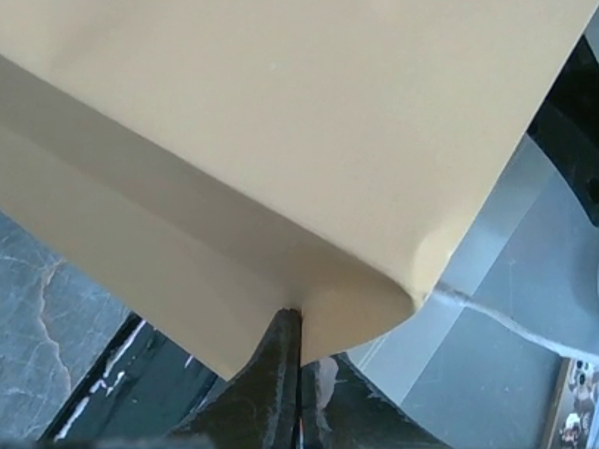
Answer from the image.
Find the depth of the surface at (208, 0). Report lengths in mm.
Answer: Maybe 119 millimeters.
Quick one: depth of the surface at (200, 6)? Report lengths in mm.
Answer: Approximately 119 millimeters.
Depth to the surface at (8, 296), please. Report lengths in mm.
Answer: The surface at (8, 296) sits about 309 millimeters away.
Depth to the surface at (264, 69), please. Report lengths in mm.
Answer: The camera is 115 millimeters from the surface at (264, 69).
